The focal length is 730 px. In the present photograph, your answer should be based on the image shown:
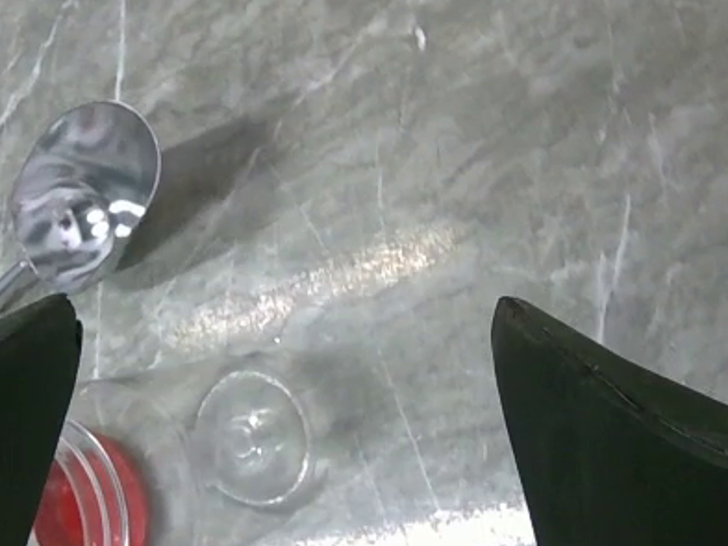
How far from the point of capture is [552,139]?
0.876 ft

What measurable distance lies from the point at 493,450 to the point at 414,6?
0.174m

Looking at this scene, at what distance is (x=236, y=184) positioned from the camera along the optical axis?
0.319 metres

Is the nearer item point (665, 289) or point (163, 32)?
point (665, 289)

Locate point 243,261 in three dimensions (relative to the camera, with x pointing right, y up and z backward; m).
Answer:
(-0.053, 0.005, -0.318)

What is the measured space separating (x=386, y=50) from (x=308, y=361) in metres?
0.132

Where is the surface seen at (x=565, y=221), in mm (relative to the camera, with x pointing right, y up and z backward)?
(72, 19, -266)

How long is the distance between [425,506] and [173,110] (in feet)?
0.674

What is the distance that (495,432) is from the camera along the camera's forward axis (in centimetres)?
27.6

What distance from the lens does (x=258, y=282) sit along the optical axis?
1.034 ft

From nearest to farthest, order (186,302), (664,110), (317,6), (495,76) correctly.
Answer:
(664,110) → (495,76) → (317,6) → (186,302)

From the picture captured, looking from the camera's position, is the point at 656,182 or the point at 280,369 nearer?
the point at 656,182

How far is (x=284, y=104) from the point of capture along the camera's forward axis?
31.0 centimetres

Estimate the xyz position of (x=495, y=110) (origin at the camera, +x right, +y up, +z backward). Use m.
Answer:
(0.049, 0.061, -0.275)

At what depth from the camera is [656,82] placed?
0.253 meters

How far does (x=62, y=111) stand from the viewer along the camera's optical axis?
0.361 m

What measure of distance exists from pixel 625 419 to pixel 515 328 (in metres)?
0.047

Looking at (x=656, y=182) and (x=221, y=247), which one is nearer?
(x=656, y=182)

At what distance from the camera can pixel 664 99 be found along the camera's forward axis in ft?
0.828

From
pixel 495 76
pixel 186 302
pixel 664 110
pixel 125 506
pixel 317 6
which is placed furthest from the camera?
pixel 186 302

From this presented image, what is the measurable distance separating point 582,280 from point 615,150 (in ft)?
0.154

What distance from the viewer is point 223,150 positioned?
0.322m

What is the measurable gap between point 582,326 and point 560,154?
0.062 metres
